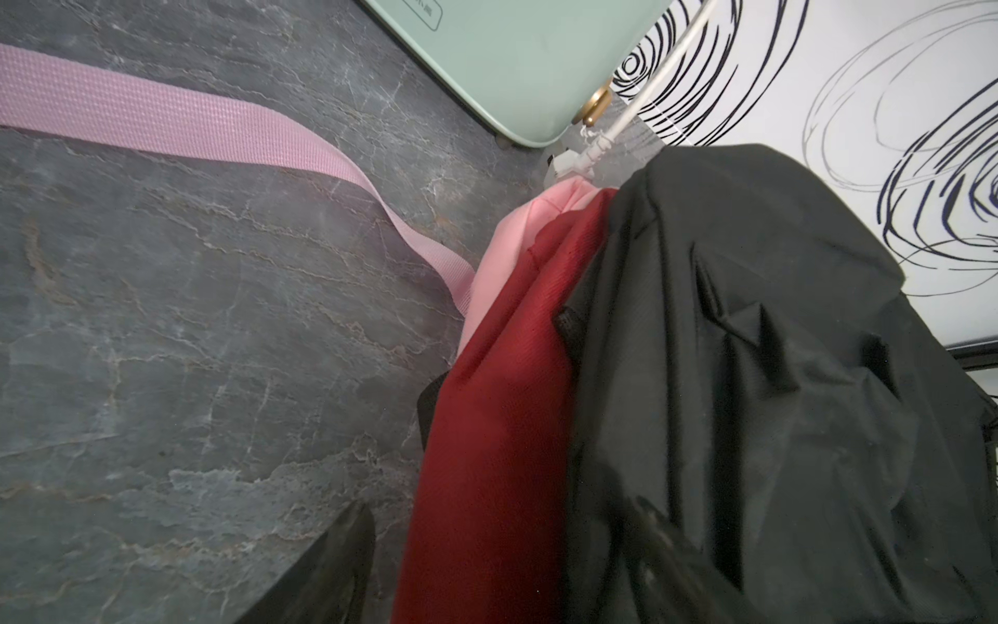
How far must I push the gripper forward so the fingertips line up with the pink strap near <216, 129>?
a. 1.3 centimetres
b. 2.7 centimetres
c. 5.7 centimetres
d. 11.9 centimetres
d
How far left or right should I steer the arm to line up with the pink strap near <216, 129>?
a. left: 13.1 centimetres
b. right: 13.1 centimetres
a
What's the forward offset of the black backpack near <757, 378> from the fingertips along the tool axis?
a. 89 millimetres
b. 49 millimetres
b
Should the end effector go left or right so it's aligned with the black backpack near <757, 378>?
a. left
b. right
b
